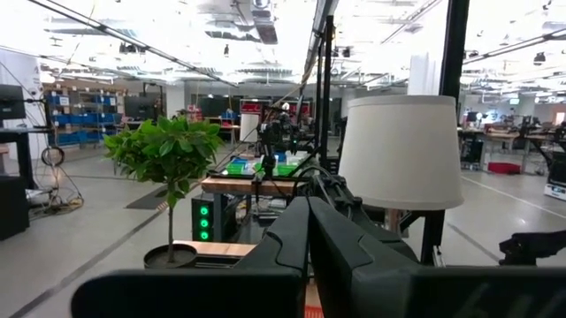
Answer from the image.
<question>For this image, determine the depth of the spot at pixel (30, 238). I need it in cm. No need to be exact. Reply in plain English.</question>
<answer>From the viewpoint of this photo, the spot at pixel (30, 238) is 280 cm away.</answer>
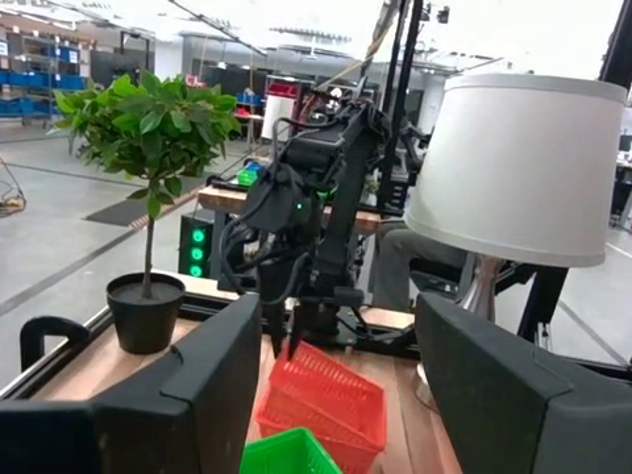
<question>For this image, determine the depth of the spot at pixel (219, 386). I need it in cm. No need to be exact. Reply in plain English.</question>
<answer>From the viewpoint of this photo, the spot at pixel (219, 386) is 7 cm away.</answer>
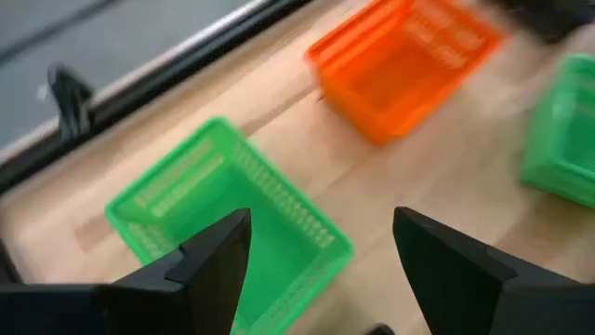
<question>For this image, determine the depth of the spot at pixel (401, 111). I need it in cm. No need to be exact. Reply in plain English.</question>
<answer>From the viewpoint of this photo, the spot at pixel (401, 111) is 32 cm away.</answer>
